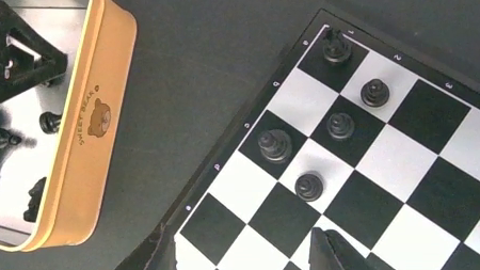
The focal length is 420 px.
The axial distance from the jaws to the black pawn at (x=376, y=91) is 145 mm.
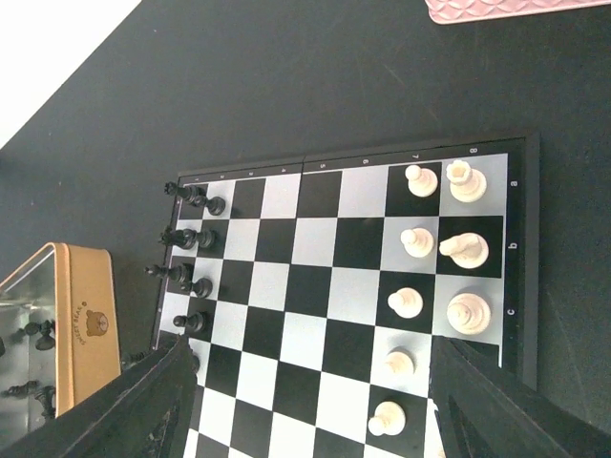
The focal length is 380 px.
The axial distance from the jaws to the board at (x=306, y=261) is 139 mm.
